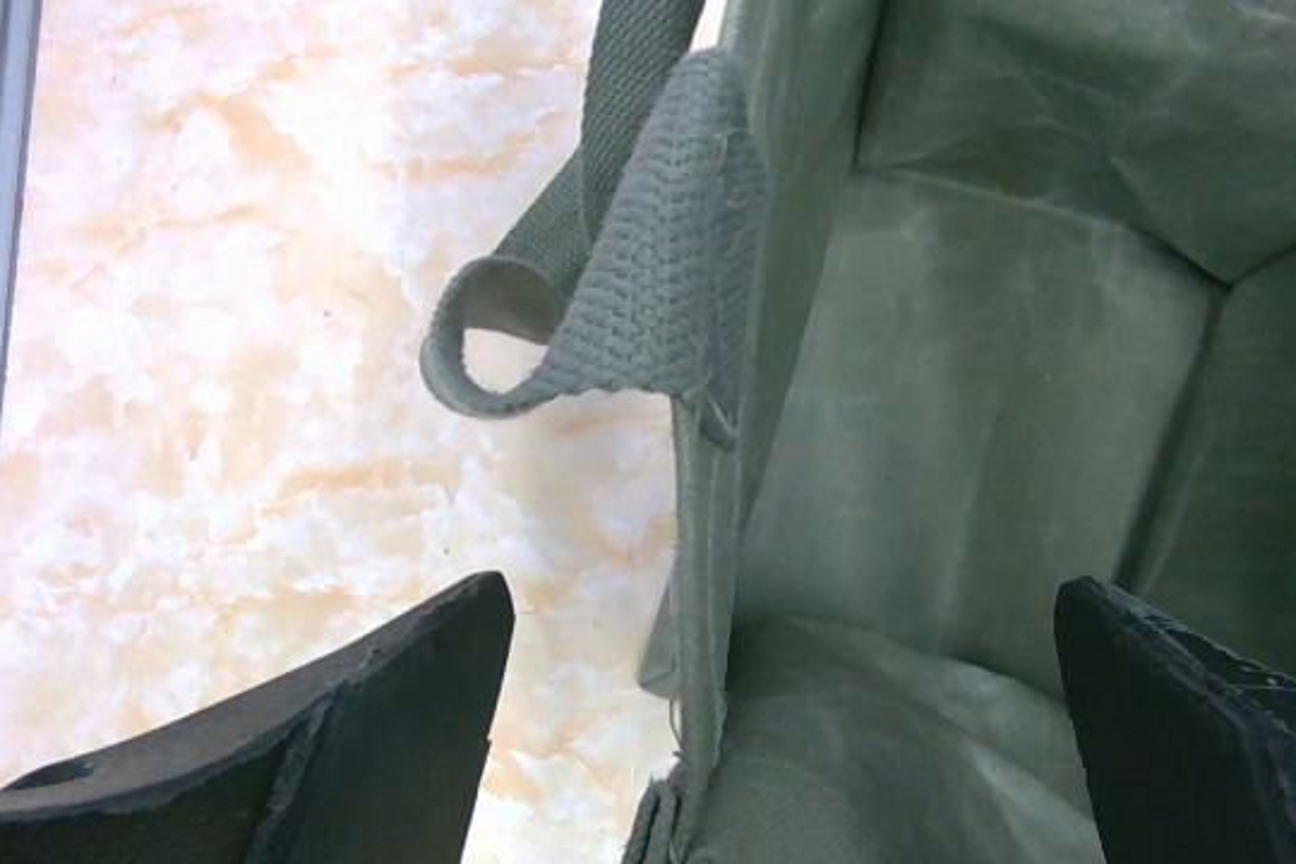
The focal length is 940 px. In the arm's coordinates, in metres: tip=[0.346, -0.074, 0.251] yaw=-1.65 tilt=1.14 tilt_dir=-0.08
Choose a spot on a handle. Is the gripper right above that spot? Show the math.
Handle: pixel (610, 265)
Going straight down, the gripper lands at: (792, 683)
Gap right in the image ~ -0.016 m
Gap up in the image ~ 0.024 m
Image right, in the arm's axes = (cos(yaw), sin(yaw)) = (cos(-1.65), sin(-1.65)) = (-0.079, -0.997)
Image up, in the arm's axes = (-sin(yaw), cos(yaw)) = (0.997, -0.079)
Move = gap right * image right + gap up * image up = -0.016 * (-0.079, -0.997) + 0.024 * (0.997, -0.079) = (0.025, 0.014) m
New position = tip + move = (0.346, -0.074) + (0.025, 0.014) = (0.371, -0.060) m
Distance to move = sqrt(0.025**2 + 0.014**2) = 0.029 m
Lined up (within 0.02 m)? 0.029 >= 0.02, so no
